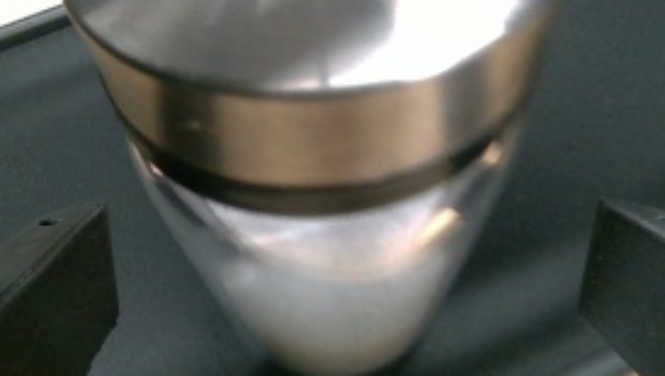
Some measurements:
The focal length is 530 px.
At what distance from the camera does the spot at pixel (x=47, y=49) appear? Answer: Roughly 20 centimeters
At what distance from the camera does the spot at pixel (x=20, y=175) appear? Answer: Roughly 17 centimeters
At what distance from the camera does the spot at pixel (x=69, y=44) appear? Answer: Roughly 20 centimeters
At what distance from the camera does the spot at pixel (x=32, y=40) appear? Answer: Roughly 20 centimeters
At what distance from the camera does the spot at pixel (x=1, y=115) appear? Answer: Roughly 18 centimeters
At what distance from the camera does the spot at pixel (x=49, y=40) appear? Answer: Roughly 20 centimeters
